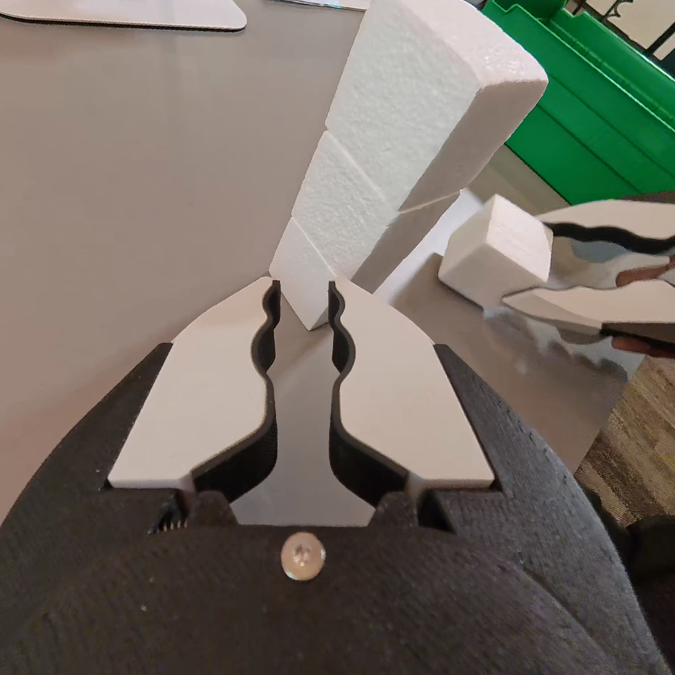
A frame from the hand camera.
Query: Is pixel (321,3) nearer to the point the photo was taken from than pixel (389,209)? True or false?
Result: false
Query: Depth-wise, which is further back, pixel (419,234) or pixel (484,28)? Use a full sentence.
Result: As for pixel (419,234) and pixel (484,28), the farther away is pixel (419,234).
Query: Please determine how far apart pixel (389,209) and pixel (321,3) are. A rough figure will do. Use a full sentence.
Result: The distance of pixel (389,209) from pixel (321,3) is about 0.47 m.
